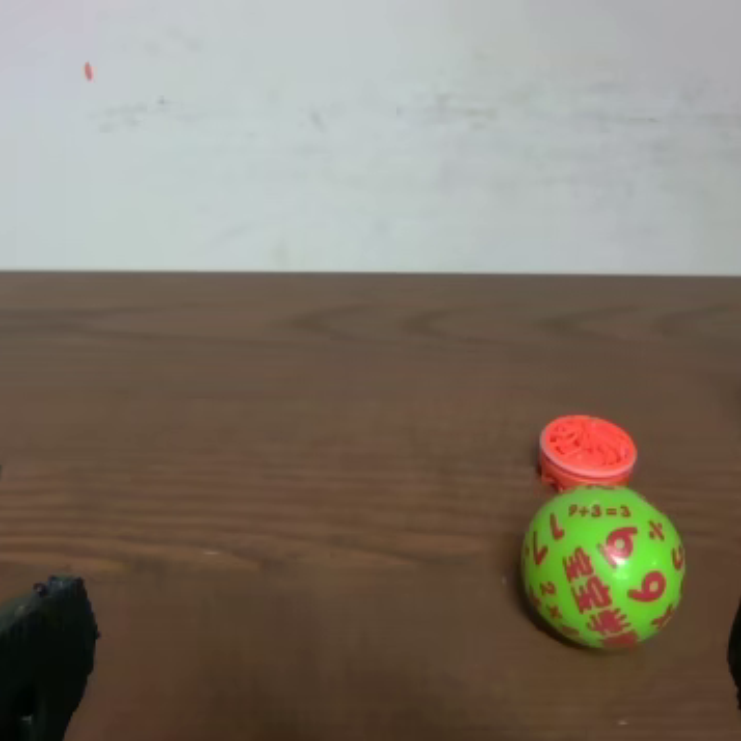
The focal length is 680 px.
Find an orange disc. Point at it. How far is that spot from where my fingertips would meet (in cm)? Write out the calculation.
Where the fingertips would meet: at (395, 613), depth ~ 9.5 cm
Orange disc: at (588, 447), depth ~ 36.7 cm
Ahead = object depth - fingertip depth = 36.7 - 9.5 = 27.2 cm
Right of the fingertips ~ 10.2 cm
Down from the fingertips ~ 0.6 cm
Straight-line distance = sqrt(ahead**2 + right**2 + down**2) = sqrt(27.2**2 + 10.2**2 + 0.6**2) = 29.1 cm
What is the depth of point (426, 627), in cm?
29.5
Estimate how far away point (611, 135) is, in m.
0.562
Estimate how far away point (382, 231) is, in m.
0.598
